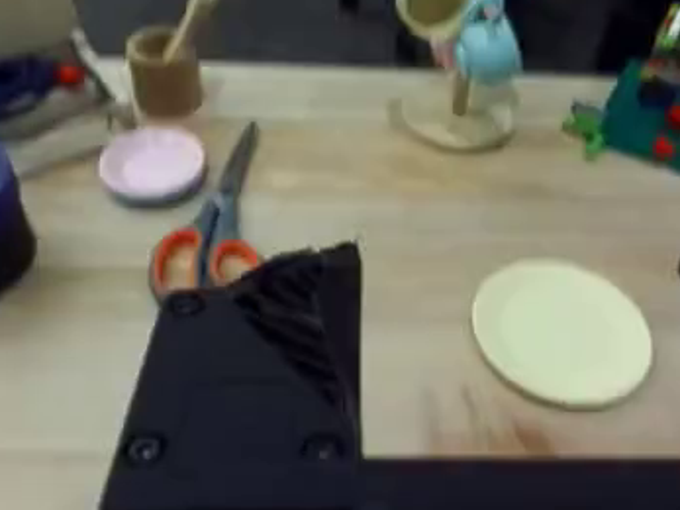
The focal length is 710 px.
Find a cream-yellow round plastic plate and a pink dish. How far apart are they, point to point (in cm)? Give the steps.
Cream-yellow round plastic plate: at (559, 328), depth: about 47.1 cm
Pink dish: at (151, 167), depth: about 56.7 cm
Offset in the image plane: about 31.7 cm
Depth offset = 56.7 - 47.1 = 9.6 cm
Total distance = sqrt(offset in the image plane^2 + depth offset^2) = sqrt(31.7^2 + 9.6^2) = 33.1 cm
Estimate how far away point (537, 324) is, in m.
0.47
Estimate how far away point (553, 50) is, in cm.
245.0
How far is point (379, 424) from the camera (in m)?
0.42
